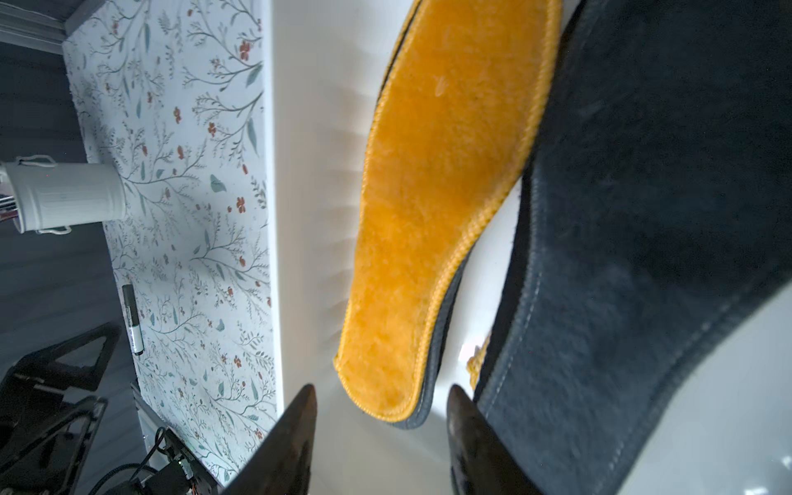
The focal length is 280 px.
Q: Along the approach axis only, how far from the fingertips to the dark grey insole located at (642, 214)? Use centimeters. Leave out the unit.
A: 2.6
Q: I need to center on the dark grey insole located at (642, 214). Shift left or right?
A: right
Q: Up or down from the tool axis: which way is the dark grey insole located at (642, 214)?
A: up
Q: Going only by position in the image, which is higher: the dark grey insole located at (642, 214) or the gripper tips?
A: the dark grey insole located at (642, 214)
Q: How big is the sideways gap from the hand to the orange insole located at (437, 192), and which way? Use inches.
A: right by 0.9
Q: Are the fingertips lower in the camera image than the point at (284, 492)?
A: no
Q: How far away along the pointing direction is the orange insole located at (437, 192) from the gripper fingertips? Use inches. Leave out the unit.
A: 2.5
